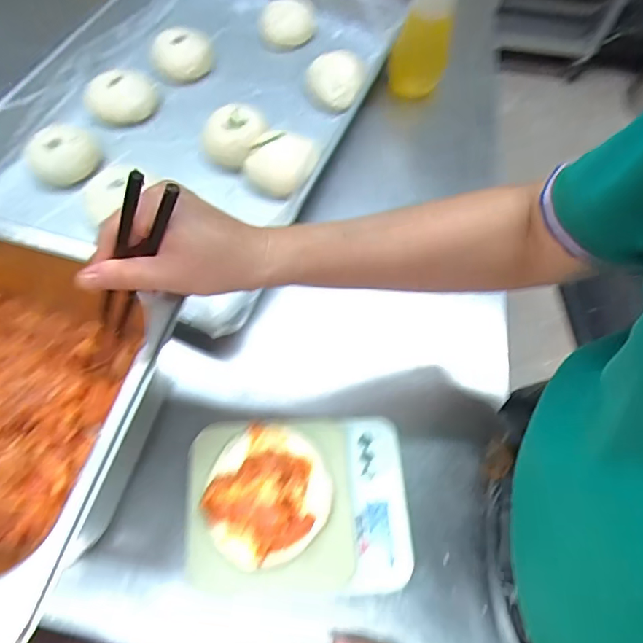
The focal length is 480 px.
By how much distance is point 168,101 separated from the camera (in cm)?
67.6

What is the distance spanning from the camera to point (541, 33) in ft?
6.079

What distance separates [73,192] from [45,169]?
0.059 m

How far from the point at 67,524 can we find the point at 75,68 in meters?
0.668

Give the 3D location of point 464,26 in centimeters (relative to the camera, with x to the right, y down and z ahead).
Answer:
(23.2, -47.7, 77.0)

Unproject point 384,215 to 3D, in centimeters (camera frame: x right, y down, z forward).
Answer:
(4.6, -7.7, 34.6)

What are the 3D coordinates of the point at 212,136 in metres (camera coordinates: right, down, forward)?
(-0.142, -0.240, 0.618)

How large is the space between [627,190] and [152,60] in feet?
2.322

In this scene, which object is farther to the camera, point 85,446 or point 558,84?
point 558,84

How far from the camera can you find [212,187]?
64.4cm

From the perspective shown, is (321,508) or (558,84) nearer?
(321,508)

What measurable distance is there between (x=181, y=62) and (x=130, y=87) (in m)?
0.116

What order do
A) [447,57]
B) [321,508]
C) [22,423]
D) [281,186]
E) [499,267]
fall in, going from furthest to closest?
[447,57] > [281,186] > [22,423] > [321,508] > [499,267]

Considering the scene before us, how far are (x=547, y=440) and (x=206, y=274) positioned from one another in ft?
0.787

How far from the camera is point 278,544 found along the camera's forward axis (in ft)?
1.243

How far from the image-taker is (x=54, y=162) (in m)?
0.602

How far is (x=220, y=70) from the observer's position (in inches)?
29.55

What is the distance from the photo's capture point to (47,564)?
0.968 feet

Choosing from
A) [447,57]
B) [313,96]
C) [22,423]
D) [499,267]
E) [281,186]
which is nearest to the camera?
[499,267]

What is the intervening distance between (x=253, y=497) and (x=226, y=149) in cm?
43.7

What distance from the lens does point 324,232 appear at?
33.0 centimetres

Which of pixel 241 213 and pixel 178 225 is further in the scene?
pixel 241 213

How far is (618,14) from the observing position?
5.862 feet
